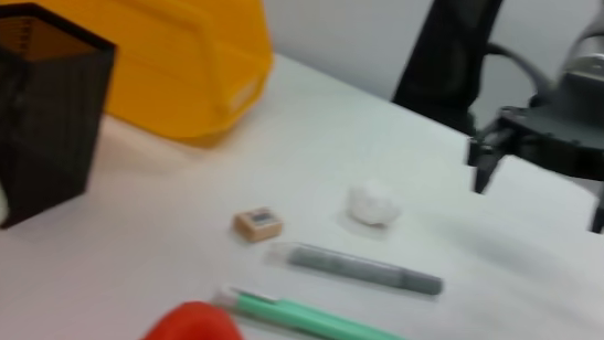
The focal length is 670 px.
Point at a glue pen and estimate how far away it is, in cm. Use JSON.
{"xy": [360, 268], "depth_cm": 46.8}
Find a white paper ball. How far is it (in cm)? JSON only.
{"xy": [371, 201], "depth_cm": 53.8}
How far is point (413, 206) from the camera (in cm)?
61.1
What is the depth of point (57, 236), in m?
0.406
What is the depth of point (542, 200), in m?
0.734
